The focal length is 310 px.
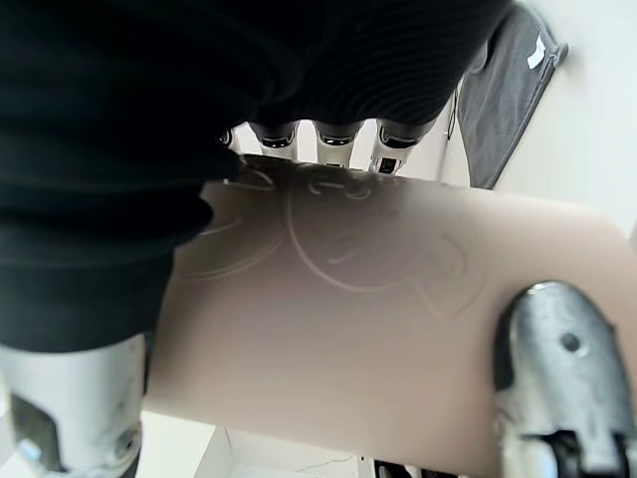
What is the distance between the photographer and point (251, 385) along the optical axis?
7.8 cm

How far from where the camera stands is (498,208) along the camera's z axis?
8.5 cm

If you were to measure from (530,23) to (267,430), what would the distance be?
1.633ft

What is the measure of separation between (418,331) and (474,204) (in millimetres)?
39

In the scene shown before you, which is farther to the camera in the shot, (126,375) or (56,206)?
(126,375)

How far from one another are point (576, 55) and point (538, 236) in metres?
0.336

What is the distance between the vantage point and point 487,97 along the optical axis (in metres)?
0.474

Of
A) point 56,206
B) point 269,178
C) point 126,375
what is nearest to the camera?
point 56,206

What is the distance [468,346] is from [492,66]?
536 millimetres

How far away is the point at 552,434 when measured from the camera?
0.066 m

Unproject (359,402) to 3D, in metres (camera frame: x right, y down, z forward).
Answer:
(0.013, 0.035, 0.075)

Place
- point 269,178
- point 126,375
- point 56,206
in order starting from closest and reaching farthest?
point 56,206
point 126,375
point 269,178

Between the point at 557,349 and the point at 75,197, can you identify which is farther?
the point at 557,349

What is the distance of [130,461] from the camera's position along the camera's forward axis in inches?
2.90

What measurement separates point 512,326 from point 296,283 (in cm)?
5.2

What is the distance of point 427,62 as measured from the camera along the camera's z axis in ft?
0.221

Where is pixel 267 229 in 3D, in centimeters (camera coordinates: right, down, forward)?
(-1.0, -0.7, 8.7)

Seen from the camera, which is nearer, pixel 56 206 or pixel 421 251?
pixel 56 206

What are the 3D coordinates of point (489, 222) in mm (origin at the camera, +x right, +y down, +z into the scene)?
(49, -9, 83)

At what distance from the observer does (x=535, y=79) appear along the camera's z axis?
34.3 centimetres

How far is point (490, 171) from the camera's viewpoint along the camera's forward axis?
45.7 cm

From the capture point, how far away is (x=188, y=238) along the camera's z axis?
0.061m

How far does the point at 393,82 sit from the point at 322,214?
0.119 ft
